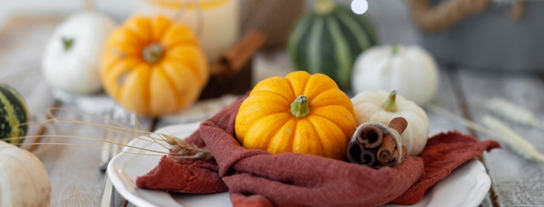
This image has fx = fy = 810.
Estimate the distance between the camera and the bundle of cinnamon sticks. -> 0.518 meters
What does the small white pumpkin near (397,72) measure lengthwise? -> 0.086 meters
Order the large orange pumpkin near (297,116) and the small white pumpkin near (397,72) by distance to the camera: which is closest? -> the large orange pumpkin
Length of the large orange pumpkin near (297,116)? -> 0.079 meters
